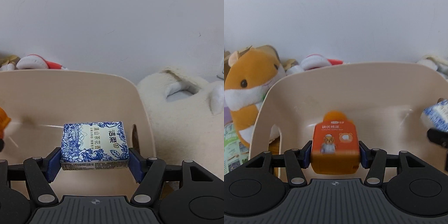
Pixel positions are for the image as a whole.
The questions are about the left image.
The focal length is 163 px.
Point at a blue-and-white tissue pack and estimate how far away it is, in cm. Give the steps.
Location: (95, 145)
Edges: (60, 147), (127, 145)
Size in the image = √((127 - 60)² + (147 - 145)²) = 67 px
Physical size ≈ 5.5 cm
Distance = focal length · physical size / size in the image = 163 · 5.5 / 67 = 13.4 cm
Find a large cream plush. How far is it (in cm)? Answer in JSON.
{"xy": [205, 118], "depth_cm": 16.9}
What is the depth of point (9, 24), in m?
0.33
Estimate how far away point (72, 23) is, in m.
0.32
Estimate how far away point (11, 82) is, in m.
0.24
